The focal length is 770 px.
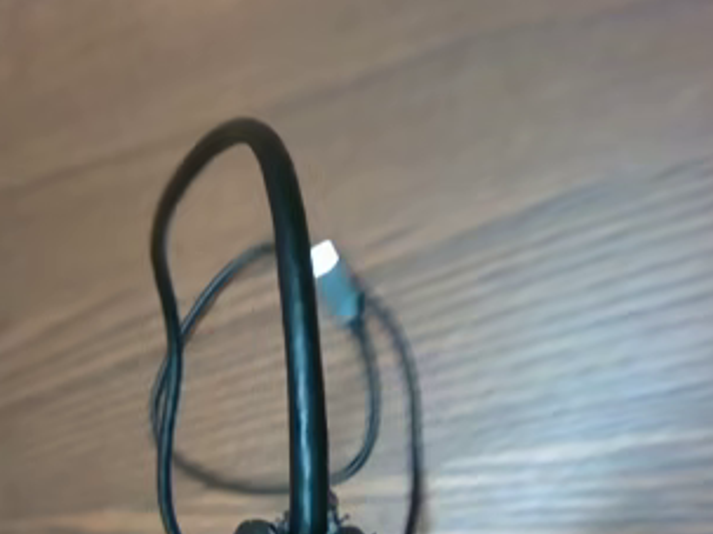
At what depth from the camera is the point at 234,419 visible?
39.2 cm

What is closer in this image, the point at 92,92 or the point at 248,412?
the point at 248,412

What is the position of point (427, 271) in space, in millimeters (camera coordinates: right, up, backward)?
(35, -3, -384)

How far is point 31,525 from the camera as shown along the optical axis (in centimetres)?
40.9

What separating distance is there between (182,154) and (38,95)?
0.421ft

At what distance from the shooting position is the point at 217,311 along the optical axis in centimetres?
41.3

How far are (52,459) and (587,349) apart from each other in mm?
291

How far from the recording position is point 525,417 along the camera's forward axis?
1.148 feet

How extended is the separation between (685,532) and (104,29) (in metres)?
0.442

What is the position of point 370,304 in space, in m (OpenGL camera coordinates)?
(0.007, -0.019, -0.387)

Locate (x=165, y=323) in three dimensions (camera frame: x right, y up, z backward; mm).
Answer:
(-106, -32, -419)

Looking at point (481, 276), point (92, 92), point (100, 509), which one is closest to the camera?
point (481, 276)

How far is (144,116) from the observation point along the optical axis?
0.467m

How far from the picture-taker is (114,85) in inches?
18.96

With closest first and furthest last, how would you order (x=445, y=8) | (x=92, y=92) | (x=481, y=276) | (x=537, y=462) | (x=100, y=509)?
(x=537, y=462)
(x=481, y=276)
(x=100, y=509)
(x=445, y=8)
(x=92, y=92)

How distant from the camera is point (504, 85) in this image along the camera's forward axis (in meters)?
0.401

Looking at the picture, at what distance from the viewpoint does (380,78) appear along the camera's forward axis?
1.393 ft

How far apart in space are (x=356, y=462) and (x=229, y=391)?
0.079 m

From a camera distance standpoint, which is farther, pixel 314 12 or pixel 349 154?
pixel 314 12

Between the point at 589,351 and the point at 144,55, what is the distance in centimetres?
32.4

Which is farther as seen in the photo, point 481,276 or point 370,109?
point 370,109

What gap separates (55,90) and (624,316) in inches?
14.91

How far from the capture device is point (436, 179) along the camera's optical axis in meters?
0.397
